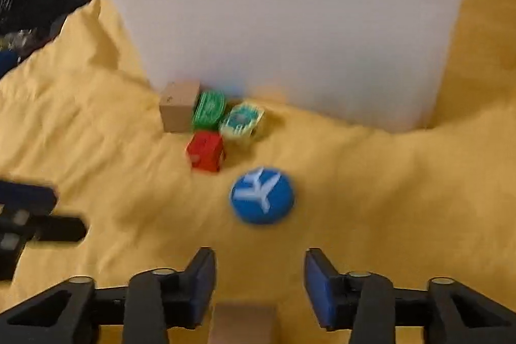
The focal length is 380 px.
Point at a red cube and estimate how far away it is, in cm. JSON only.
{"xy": [207, 153], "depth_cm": 24.1}
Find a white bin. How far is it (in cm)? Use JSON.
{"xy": [325, 5], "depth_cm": 19.8}
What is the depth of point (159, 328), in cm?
6.8
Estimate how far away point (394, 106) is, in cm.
24.2
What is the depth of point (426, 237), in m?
0.195
